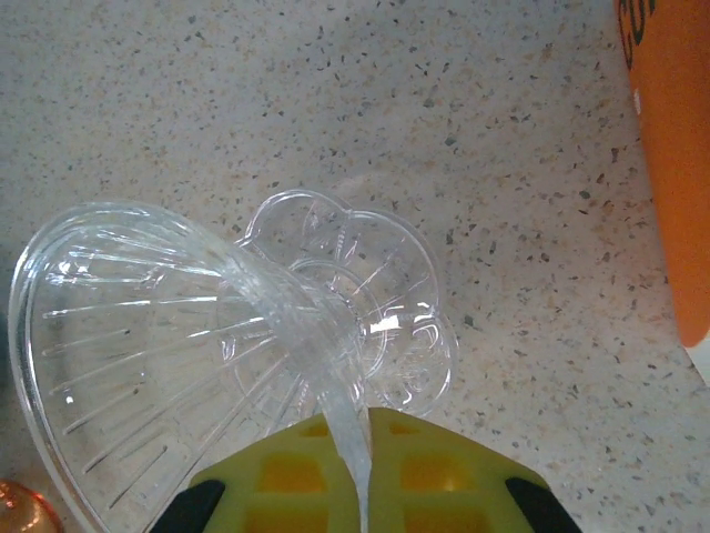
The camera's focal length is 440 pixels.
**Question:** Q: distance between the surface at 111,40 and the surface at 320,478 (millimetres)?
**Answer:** 257 millimeters

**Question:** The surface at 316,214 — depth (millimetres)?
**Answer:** 184 millimeters

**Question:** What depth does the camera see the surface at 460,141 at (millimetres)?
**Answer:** 162 millimeters

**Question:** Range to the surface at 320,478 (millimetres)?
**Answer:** 69 millimeters

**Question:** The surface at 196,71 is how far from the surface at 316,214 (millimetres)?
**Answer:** 98 millimeters

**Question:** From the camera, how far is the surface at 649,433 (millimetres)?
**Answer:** 140 millimeters

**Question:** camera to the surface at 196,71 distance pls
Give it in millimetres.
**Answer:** 209 millimeters

